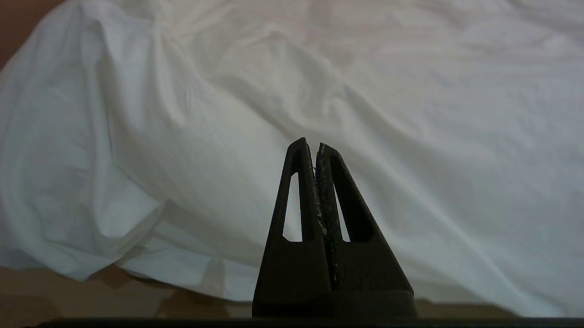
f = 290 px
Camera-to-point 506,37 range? 614mm.
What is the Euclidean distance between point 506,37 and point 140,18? 694mm.
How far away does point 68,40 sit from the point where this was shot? 299mm.
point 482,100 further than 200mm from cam Yes.
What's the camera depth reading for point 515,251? 344mm.
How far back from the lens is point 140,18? 305mm.
